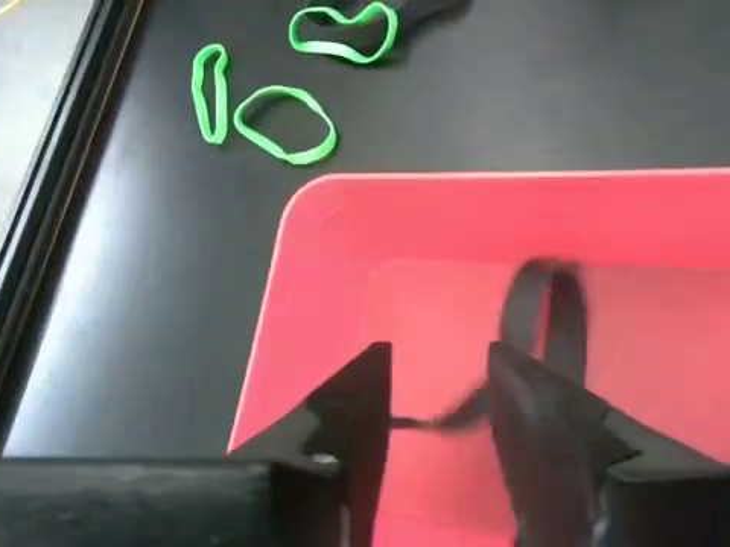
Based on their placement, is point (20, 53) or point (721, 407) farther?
point (20, 53)

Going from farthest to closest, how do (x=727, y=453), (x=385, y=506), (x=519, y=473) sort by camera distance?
(x=385, y=506), (x=727, y=453), (x=519, y=473)

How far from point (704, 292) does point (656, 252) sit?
0.081 ft

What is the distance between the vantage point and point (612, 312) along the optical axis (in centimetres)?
19.3

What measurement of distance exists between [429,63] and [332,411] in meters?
0.244

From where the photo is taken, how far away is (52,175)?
0.353 meters

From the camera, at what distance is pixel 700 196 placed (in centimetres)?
14.6

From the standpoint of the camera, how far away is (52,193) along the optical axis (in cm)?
35.4

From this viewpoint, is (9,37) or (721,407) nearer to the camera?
(721,407)

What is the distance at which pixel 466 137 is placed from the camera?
0.246m

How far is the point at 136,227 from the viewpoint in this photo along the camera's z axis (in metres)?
0.326

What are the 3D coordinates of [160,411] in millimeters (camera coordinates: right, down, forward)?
(-111, 75, 273)

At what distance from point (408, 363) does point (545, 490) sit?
0.147m

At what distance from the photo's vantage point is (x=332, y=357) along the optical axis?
0.222m

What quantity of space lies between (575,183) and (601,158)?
0.078m

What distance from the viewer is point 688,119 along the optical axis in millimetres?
206

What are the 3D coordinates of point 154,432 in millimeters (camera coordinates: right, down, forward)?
(-113, 85, 270)
